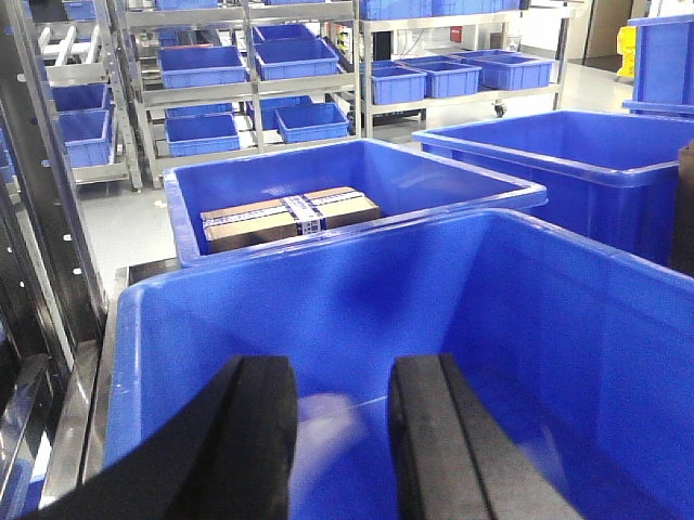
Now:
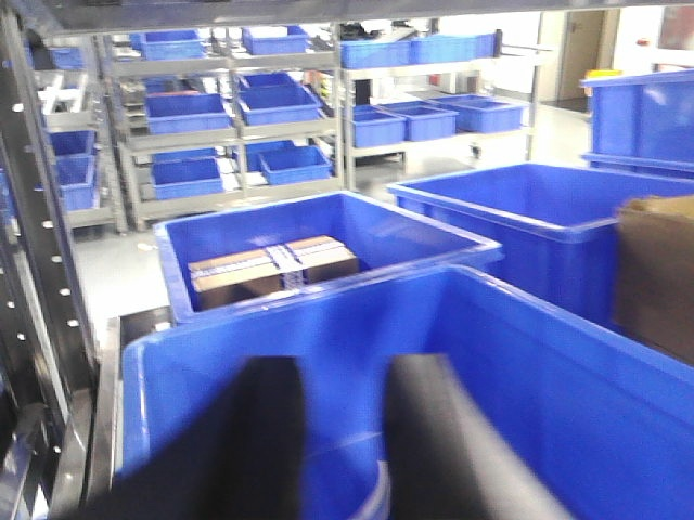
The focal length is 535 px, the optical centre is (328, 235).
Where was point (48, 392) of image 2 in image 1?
[52, 342]
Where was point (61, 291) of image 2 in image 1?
[63, 238]
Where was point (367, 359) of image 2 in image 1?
[392, 311]
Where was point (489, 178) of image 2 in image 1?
[523, 126]
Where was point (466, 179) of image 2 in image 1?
[498, 127]
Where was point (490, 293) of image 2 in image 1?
[538, 237]
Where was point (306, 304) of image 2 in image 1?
[325, 248]
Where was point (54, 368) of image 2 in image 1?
[58, 317]
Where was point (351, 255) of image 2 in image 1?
[373, 205]
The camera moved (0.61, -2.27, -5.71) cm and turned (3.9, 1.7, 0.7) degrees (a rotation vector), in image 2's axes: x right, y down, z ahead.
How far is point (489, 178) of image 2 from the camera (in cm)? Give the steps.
In image 1: (523, 126)
Lens distortion: small
With the camera's turn undone = (523, 126) rotated by (-3.9, -1.7, -0.7) degrees = (502, 162)
Parallax in y = 162 - 178 = -16 px
Pixels from centre = 162 - 235 = -73 px
Depth = (focal length × move down - pixels from centre × move ahead) / parallax = (535 × (-2.27) - (-73) × (-5.71)) / (-16) = (-1214.45 - 416.83) / (-16) = -1631.28 / (-16) = 102.0 cm
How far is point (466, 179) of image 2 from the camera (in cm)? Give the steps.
In image 1: (498, 127)
Lens distortion: small
With the camera's turn undone = (498, 127) rotated by (-3.9, -1.7, -0.7) degrees = (478, 163)
Parallax in y = 163 - 179 = -16 px
Pixels from centre = 163 - 235 = -72 px
Depth = (focal length × move down - pixels from centre × move ahead) / parallax = (535 × (-2.27) - (-72) × (-5.71)) / (-16) = (-1214.45 - 411.12) / (-16) = -1625.57 / (-16) = 101.6 cm
